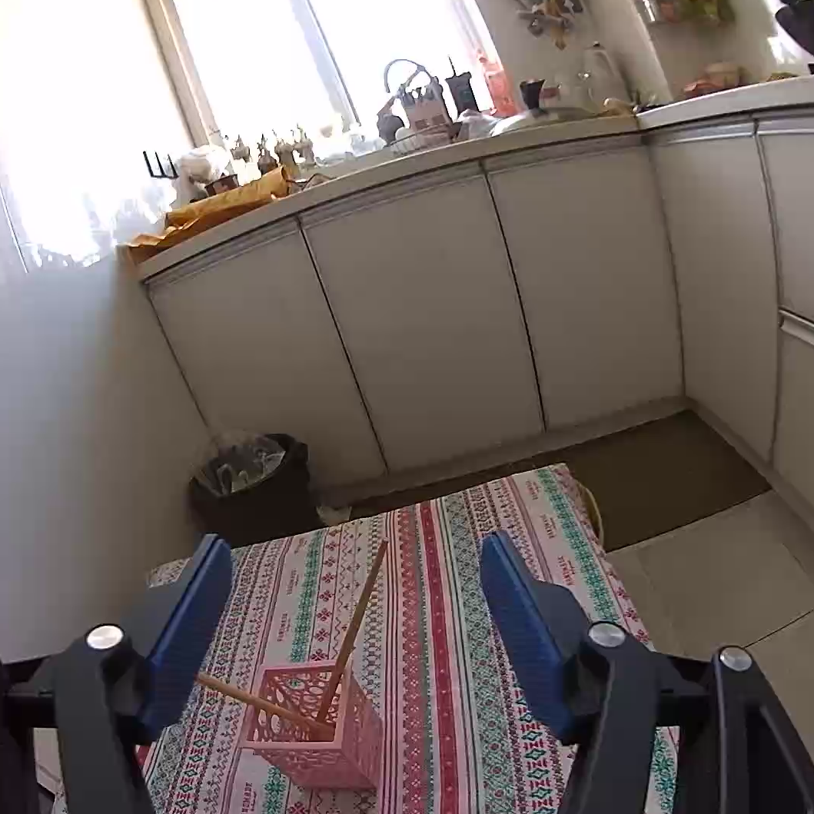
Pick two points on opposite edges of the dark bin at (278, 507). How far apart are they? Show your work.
Real span ≈ 26.5 cm
Edge pixels: (190, 504), (309, 478)
Apparent span = √((309 - 190)² + (504 - 478)²) = 122 px
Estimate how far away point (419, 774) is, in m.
0.298
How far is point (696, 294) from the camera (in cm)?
81.6
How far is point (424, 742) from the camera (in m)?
0.325
